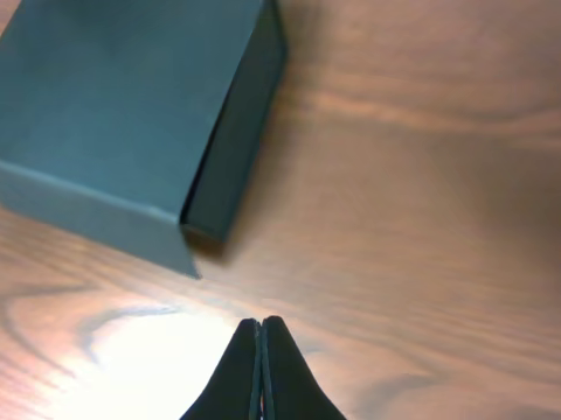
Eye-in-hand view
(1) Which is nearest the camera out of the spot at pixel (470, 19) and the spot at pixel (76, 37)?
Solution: the spot at pixel (76, 37)
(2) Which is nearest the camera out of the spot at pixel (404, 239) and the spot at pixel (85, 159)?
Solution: the spot at pixel (85, 159)
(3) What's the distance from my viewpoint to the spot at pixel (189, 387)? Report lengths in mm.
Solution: approximately 291 mm
